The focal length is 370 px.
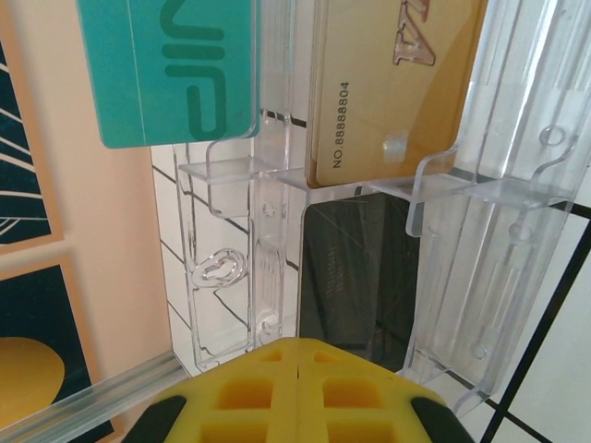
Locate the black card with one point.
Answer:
(360, 268)

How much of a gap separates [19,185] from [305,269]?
38.7cm

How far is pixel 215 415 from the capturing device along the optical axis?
5.9 cm

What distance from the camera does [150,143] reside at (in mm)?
123

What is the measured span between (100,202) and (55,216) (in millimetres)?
48

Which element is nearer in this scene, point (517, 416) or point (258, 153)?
point (517, 416)

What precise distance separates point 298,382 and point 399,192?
69mm

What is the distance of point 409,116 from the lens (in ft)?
0.375

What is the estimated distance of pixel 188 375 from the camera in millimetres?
551

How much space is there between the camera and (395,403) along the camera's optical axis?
0.062m

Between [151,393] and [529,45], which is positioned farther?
[151,393]

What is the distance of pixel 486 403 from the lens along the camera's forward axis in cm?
17.1

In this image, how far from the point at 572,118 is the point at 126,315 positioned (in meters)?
0.542

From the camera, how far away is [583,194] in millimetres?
123

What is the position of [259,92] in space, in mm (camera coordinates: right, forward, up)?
(-13, 132, 47)

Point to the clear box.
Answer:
[268, 277]

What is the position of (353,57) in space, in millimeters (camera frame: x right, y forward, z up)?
(16, 99, 45)

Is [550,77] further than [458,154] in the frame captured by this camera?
No

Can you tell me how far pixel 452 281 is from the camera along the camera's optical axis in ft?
0.544
